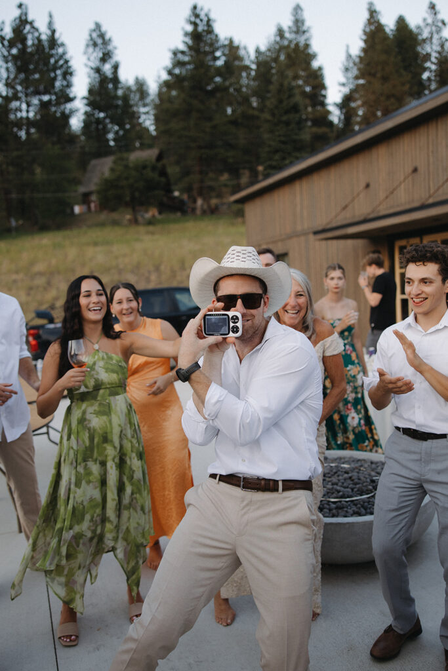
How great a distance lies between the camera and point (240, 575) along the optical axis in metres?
2.84

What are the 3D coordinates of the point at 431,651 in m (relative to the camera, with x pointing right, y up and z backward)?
(1.02, -1.54, -2.46)

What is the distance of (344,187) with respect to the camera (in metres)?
13.9

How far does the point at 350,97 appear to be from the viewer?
4925 cm

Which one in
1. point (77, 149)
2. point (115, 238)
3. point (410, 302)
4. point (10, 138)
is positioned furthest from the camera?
point (77, 149)

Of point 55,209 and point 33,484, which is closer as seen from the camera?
point 33,484

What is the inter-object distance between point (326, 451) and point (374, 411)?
1.91 metres

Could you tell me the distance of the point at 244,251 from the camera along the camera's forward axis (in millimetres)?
2121

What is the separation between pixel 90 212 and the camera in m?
53.7

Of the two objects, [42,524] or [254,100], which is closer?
[42,524]

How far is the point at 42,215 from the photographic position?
47.1 m

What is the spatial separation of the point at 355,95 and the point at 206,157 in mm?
14661

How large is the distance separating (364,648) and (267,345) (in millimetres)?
1726

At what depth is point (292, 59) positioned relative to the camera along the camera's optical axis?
4938 cm

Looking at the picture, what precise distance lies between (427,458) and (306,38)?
57.8 m

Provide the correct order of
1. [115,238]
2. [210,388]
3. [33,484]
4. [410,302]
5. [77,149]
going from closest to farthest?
[210,388], [410,302], [33,484], [115,238], [77,149]

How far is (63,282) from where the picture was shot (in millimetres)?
30453

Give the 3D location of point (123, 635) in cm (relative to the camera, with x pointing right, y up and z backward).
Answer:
(-55, -164, -276)

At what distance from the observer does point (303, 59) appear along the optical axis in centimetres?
4925

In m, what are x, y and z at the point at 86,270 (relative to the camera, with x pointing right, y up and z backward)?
(-8.68, 4.09, -31.88)

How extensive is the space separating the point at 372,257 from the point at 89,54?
197 ft

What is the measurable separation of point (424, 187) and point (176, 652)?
1078 cm

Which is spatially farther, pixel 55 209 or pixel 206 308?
pixel 55 209
